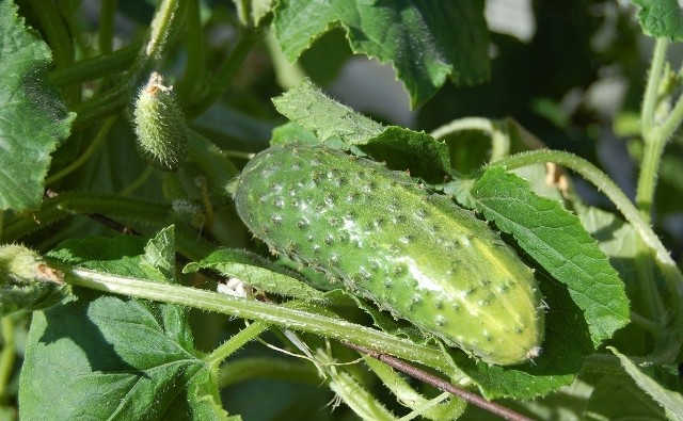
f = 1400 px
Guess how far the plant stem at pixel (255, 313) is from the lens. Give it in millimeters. 437 millimeters
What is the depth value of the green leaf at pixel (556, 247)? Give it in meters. 0.439 meters
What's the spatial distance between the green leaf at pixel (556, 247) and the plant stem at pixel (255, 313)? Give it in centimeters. 9.6 centimeters
